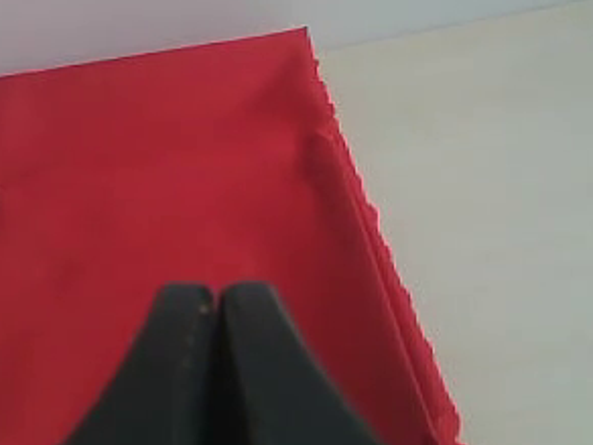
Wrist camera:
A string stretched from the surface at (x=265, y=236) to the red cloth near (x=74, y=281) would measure 9.6 centimetres.
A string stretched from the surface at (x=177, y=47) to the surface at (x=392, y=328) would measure 35.3 centimetres.
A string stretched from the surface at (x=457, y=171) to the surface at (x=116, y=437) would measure 49.3 centimetres.
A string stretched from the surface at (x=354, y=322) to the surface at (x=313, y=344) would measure 2.0 centimetres.
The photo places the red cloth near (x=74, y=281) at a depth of 49.1 centimetres.
